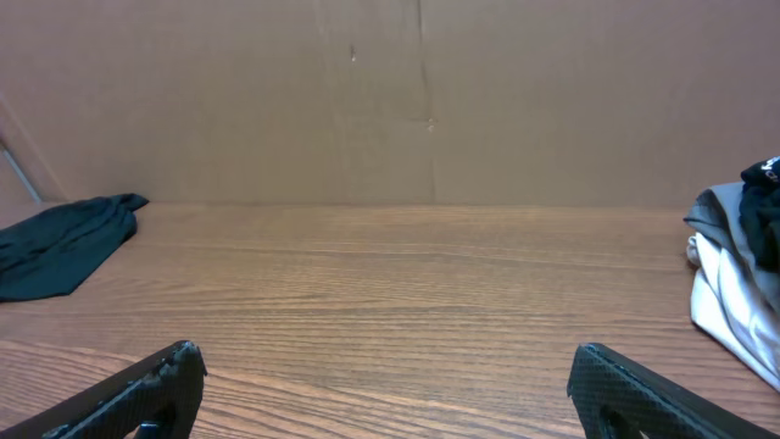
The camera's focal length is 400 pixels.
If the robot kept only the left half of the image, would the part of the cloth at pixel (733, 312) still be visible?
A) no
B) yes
A) no
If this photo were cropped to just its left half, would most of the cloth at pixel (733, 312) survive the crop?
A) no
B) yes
A) no
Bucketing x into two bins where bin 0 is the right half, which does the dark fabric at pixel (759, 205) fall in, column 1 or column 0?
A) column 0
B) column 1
A) column 0
